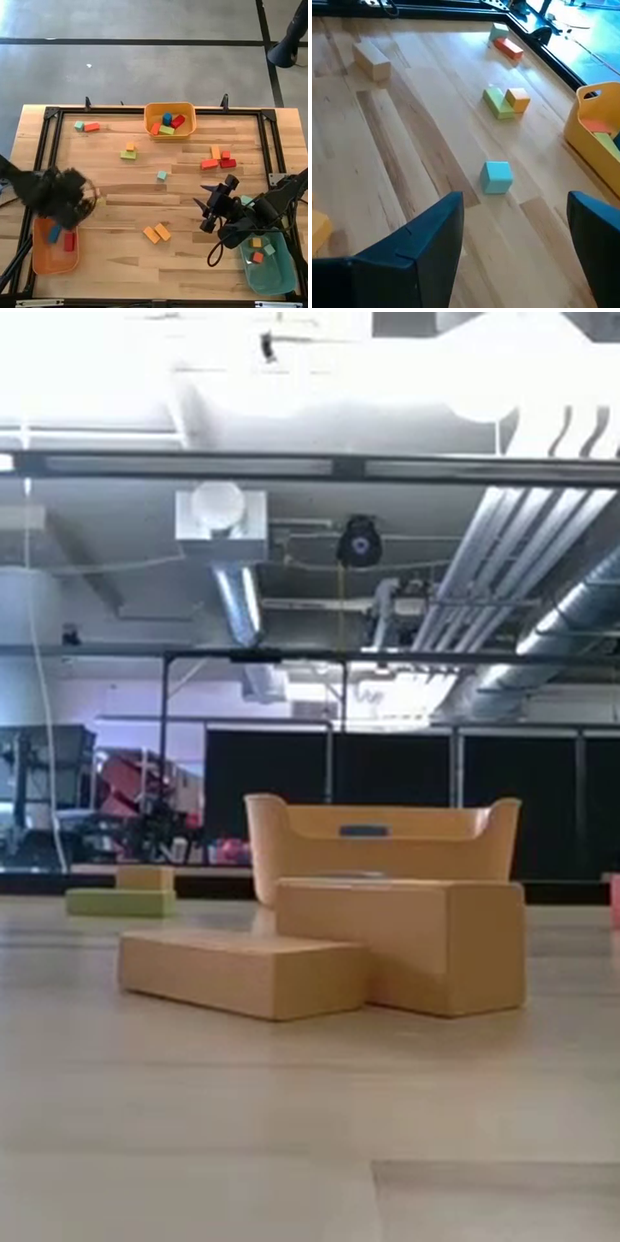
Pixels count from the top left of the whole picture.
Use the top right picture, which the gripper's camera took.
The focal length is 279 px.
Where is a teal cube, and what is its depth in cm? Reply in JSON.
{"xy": [496, 176], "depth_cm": 32.7}
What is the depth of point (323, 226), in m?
0.240
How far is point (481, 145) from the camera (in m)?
0.396
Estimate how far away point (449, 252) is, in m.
0.084
